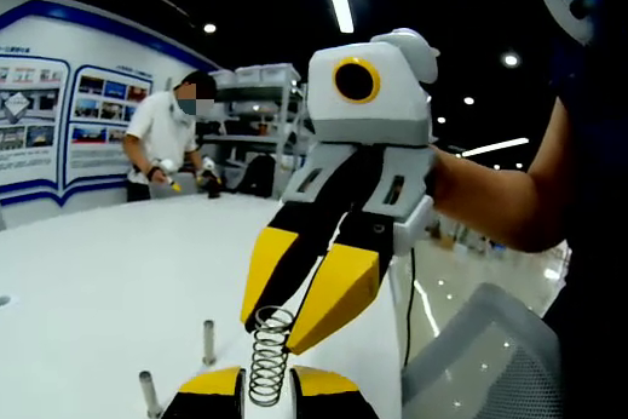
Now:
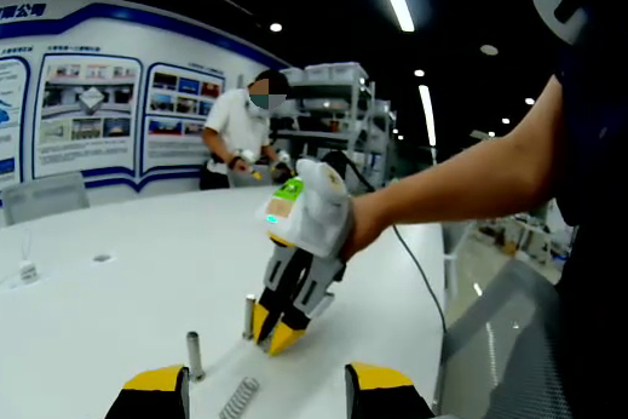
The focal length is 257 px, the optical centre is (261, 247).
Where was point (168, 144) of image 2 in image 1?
[92, 153]
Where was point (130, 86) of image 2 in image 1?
[55, 91]
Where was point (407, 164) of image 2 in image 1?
hidden
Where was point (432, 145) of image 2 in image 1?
hidden
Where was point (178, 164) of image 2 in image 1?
[102, 174]
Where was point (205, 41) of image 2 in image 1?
[136, 42]
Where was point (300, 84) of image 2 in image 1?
[230, 86]
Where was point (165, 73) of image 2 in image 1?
[92, 76]
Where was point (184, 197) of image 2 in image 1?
[100, 213]
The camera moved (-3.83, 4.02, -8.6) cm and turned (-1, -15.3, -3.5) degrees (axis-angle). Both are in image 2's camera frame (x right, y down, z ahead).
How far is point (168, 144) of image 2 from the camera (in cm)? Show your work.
In image 1: (92, 153)
Lens distortion: too large to triangulate
Depth by eye ≈ 229.4 cm
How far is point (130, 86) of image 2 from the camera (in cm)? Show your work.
In image 1: (55, 91)
Lens distortion: too large to triangulate
Depth by eye ≈ 172.9 cm
